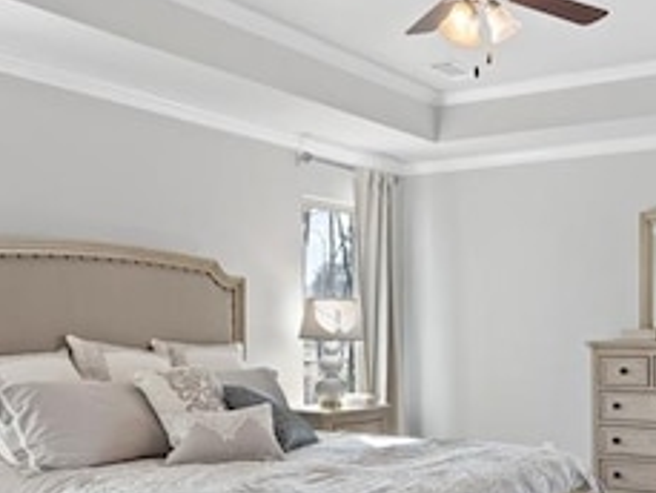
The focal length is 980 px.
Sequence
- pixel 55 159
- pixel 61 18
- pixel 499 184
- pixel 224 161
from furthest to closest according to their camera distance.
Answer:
pixel 499 184
pixel 224 161
pixel 55 159
pixel 61 18

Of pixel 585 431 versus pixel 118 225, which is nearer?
pixel 118 225

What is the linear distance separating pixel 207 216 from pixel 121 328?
3.35 ft

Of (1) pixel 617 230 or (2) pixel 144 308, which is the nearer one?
(2) pixel 144 308

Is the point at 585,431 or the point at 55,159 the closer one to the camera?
the point at 55,159

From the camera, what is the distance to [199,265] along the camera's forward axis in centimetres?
530

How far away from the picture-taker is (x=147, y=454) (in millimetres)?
3895

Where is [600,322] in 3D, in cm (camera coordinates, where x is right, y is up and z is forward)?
(179, -51, 635)

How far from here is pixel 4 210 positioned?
4.51 meters

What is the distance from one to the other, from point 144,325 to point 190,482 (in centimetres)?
181

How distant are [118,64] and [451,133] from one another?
2.54m

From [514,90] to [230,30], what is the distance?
2094 mm

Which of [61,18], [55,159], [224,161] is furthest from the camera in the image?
[224,161]

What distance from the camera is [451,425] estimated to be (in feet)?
22.7

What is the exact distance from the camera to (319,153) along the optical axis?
6.43m

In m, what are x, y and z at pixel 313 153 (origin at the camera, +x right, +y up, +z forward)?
(-0.09, 0.58, 6.38)

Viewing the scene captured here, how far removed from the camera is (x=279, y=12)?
494 cm

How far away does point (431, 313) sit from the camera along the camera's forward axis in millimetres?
7105

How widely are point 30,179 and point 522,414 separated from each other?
12.1ft

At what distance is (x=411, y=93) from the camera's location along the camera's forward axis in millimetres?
6271

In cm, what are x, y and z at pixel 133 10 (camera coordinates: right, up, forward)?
(-83, 100, 438)

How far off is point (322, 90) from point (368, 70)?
0.46 meters

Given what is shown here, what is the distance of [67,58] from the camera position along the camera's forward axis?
4600mm
